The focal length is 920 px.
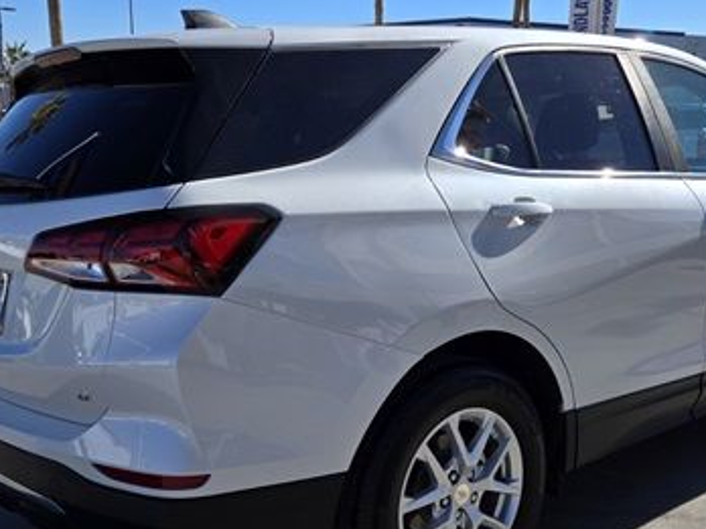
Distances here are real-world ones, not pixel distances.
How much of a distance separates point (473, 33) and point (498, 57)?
11 cm

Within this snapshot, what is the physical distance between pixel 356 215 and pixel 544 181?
81cm

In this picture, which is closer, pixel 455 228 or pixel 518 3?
pixel 455 228

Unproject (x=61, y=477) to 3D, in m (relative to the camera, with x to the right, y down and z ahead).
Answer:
(-0.75, 0.55, 2.40)

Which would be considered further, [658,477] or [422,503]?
[658,477]

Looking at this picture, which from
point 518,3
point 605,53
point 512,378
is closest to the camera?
point 512,378

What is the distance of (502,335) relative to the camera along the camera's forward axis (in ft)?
9.27

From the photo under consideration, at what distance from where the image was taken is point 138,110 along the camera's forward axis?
253 cm

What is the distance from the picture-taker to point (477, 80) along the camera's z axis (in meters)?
2.92

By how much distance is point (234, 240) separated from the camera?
7.45ft

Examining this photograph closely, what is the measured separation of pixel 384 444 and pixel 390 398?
0.13 meters

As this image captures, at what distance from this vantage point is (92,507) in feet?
7.69

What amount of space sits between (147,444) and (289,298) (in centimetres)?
49

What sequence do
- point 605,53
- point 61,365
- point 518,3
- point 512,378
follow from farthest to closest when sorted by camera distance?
1. point 518,3
2. point 605,53
3. point 512,378
4. point 61,365

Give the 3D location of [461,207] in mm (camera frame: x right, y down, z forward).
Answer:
(319, -166, 2686)

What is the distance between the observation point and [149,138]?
2435mm

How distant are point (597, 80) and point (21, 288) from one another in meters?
2.15

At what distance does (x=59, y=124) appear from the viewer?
2777 mm

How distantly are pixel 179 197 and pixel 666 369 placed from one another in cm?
204

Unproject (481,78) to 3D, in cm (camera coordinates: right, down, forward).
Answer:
(41, -59, 294)

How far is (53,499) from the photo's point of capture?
2.45 m

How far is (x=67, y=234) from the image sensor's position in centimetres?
236

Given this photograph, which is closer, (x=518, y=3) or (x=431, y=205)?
(x=431, y=205)
